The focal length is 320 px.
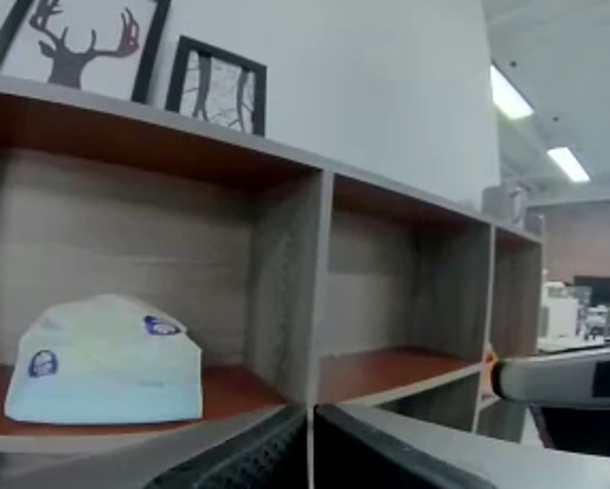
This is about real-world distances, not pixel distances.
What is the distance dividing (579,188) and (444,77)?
4808 mm

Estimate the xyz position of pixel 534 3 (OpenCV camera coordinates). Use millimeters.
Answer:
(1449, -1531, 1508)

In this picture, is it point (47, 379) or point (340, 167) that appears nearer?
point (47, 379)

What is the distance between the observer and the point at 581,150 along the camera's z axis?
3.258m

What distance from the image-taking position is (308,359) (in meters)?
0.258

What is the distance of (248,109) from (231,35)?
0.363ft

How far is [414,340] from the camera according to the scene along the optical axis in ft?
1.719

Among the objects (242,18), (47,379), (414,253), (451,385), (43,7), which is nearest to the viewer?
(47,379)

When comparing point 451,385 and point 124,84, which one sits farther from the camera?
point 451,385

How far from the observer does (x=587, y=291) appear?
2.089 meters

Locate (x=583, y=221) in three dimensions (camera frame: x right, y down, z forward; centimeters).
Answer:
(399.3, -34.8, 379.9)

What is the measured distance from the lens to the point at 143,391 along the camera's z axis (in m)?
0.191

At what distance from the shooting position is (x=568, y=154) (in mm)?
2861

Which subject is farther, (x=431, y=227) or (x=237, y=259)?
(x=431, y=227)

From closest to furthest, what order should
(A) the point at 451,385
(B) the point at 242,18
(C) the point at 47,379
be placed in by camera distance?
(C) the point at 47,379 < (B) the point at 242,18 < (A) the point at 451,385

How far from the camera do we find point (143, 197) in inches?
12.02

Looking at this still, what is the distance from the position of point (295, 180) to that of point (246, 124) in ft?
0.339

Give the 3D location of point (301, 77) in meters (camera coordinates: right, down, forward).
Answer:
(-0.004, -0.228, 0.413)

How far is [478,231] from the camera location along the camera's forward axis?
1.478ft

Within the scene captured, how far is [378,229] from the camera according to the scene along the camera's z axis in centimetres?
48.9

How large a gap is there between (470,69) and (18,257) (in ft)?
3.034

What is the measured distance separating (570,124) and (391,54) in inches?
144.06

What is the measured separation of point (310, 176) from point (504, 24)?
2.477 metres
